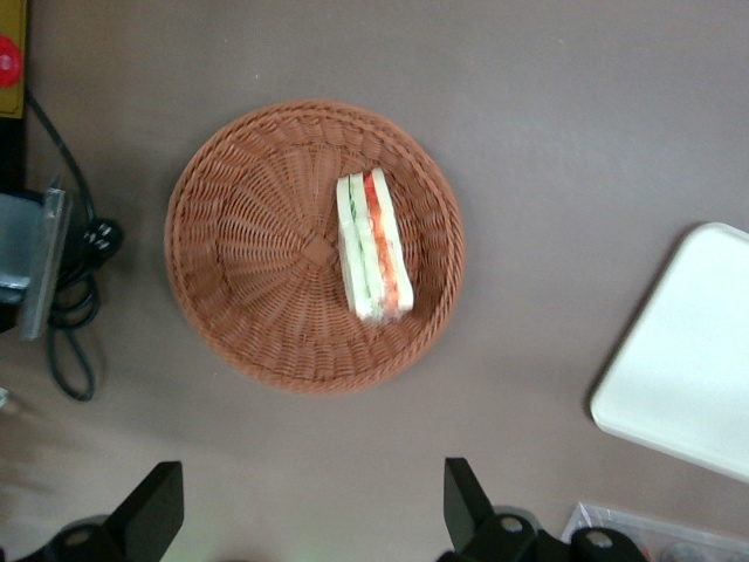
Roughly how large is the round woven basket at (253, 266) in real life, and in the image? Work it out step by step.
True size ≈ 28.9 cm
Edges: (166, 246), (462, 246)
Apparent size = 462 − 166 = 296 px
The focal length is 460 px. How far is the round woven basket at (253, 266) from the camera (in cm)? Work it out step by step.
Depth = focal length × true size ÷ apparent size = 460 × 28.9 ÷ 296 = 44.9 cm
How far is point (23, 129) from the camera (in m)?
0.457
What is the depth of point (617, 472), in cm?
57.8
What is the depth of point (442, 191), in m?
0.423
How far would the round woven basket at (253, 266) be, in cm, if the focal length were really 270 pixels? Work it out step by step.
Depth = focal length × true size ÷ apparent size = 270 × 28.9 ÷ 296 = 26.4 cm
